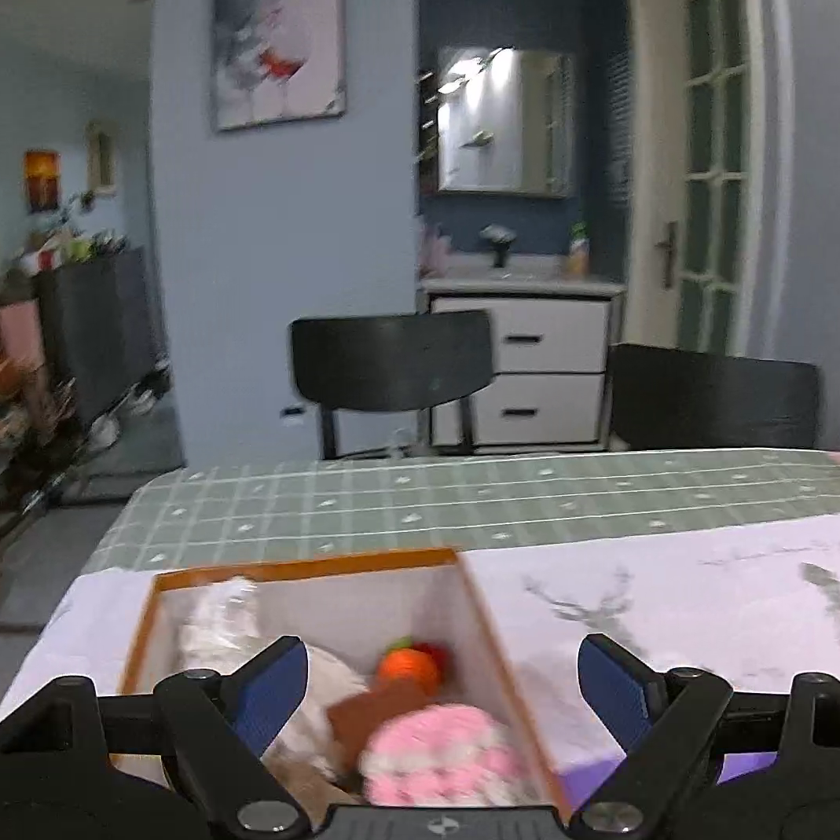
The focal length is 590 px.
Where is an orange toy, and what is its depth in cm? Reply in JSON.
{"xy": [406, 663], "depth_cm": 40.5}
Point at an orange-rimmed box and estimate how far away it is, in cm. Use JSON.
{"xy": [350, 607], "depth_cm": 40.7}
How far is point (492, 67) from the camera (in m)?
1.96
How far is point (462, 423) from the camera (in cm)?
121.6
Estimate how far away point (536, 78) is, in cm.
200.2
